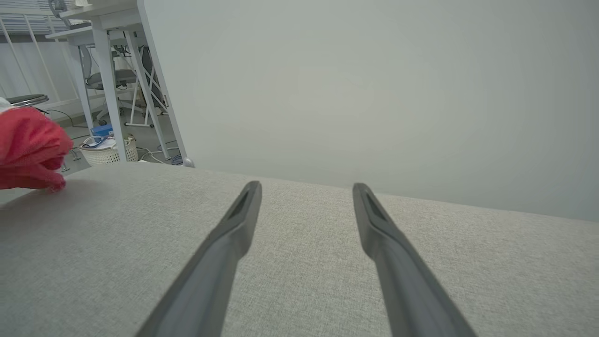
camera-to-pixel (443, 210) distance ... 310 mm
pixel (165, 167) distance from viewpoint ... 473 mm
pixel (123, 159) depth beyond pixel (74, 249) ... 883 mm
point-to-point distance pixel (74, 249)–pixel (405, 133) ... 573 mm
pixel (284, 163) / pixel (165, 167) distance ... 297 mm
